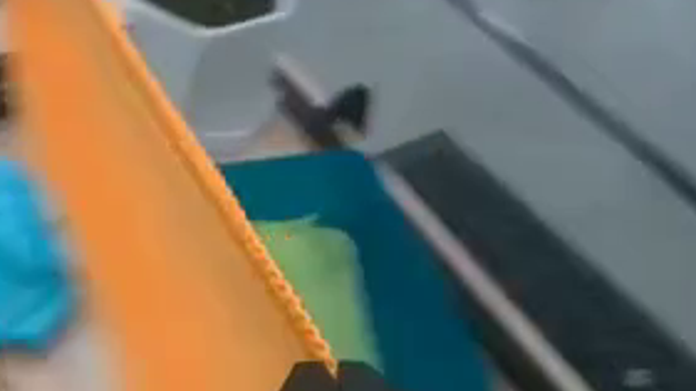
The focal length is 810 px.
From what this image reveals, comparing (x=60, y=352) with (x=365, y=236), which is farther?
(x=365, y=236)

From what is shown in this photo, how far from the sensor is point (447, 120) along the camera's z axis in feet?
7.27

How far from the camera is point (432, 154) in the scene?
3.882ft

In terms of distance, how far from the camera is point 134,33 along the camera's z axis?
2.118ft

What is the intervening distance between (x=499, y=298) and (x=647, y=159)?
1.73 meters

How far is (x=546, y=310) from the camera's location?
99.7 centimetres

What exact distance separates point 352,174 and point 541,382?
0.22 meters

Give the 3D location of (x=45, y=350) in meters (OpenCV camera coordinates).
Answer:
(-0.217, 0.111, 0.546)

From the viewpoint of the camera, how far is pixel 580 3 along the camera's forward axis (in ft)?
9.16

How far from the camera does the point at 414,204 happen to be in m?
0.66

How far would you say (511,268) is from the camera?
41.14 inches

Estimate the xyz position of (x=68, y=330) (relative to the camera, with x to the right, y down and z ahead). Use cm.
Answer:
(-20.6, 9.9, 56.2)

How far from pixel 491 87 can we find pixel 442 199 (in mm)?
1306

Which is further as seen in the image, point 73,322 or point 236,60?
point 236,60

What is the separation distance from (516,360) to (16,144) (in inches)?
18.02

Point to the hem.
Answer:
(182, 147)

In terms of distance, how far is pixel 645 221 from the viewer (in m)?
2.03
